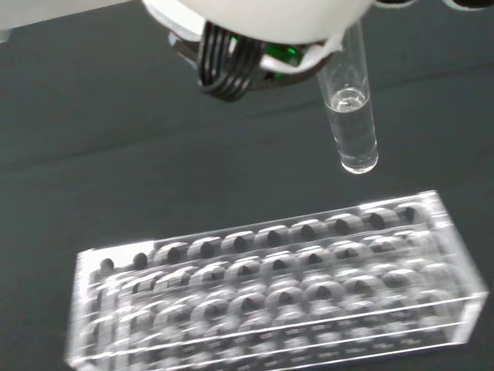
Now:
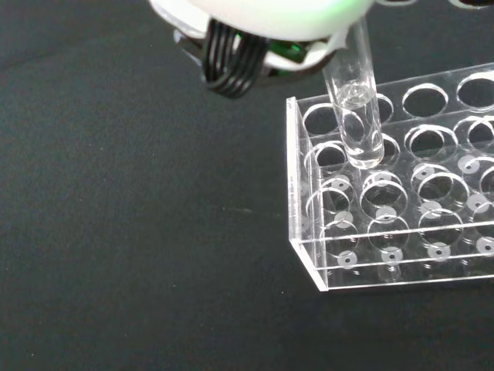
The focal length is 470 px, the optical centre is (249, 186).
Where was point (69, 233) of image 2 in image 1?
out of view
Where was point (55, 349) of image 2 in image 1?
out of view
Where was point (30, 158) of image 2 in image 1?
out of view
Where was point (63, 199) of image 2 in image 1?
out of view
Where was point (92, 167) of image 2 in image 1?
out of view
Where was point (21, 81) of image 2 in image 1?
out of view
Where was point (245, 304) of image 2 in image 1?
out of view
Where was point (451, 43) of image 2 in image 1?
[226, 203]
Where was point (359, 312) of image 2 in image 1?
out of view
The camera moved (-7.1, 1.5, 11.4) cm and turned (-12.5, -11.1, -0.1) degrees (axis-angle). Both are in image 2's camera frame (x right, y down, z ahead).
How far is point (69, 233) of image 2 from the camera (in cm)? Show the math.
Match in image 1: out of view, so can't triangulate
Depth by eye ≈ 33.9 cm
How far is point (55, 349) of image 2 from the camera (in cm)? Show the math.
Match in image 1: out of view, so can't triangulate
Depth by eye ≈ 29.7 cm
